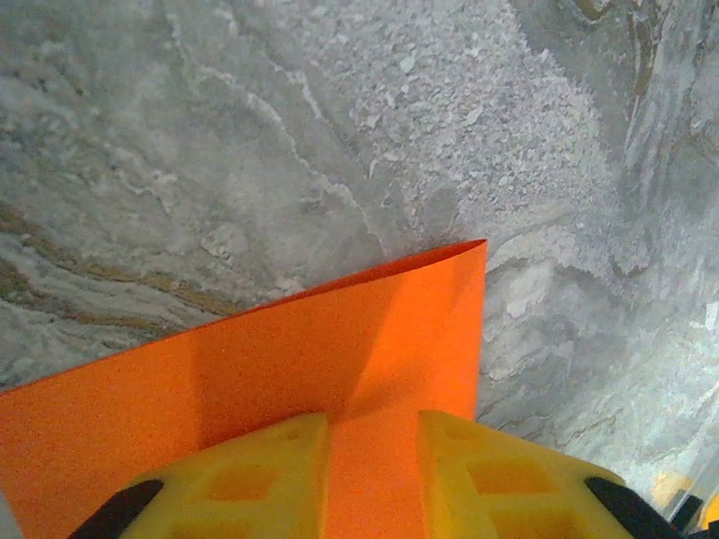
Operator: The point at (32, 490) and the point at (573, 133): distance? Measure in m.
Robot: 0.145
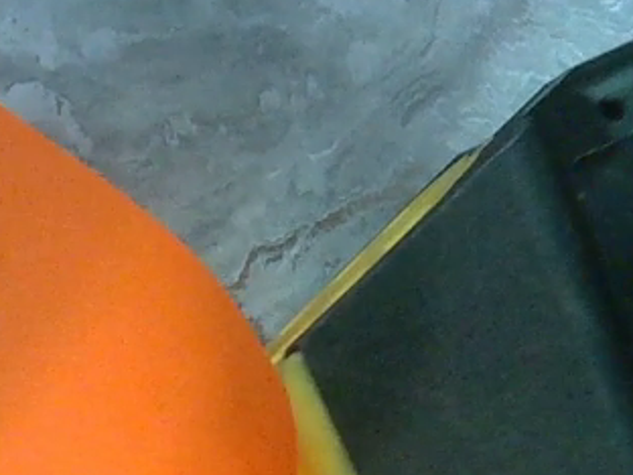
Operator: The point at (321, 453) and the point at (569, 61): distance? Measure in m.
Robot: 0.168
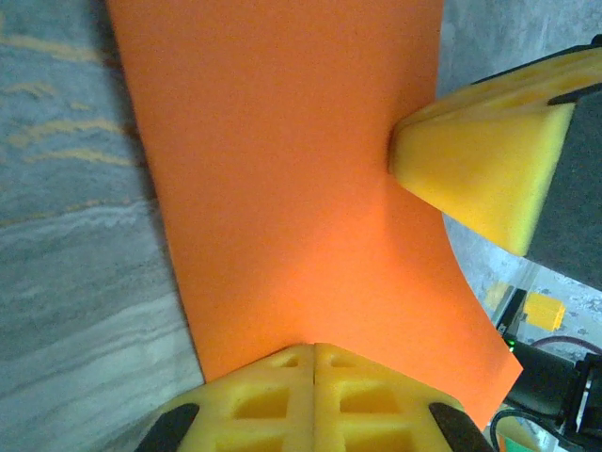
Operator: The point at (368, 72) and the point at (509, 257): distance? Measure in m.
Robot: 0.286
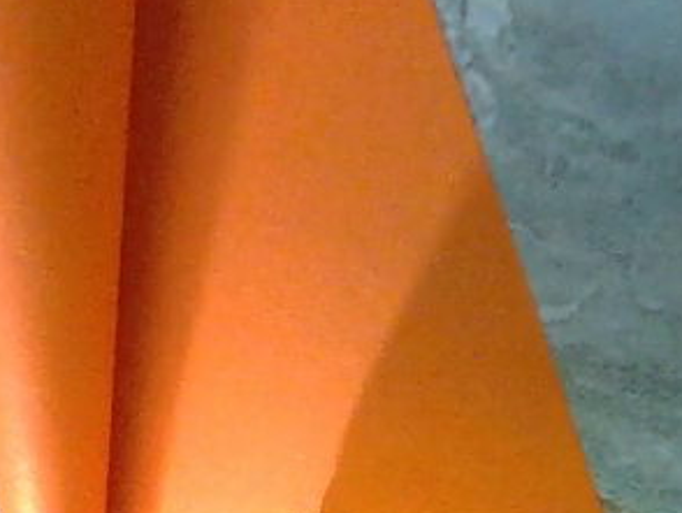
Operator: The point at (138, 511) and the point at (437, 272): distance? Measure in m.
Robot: 0.062
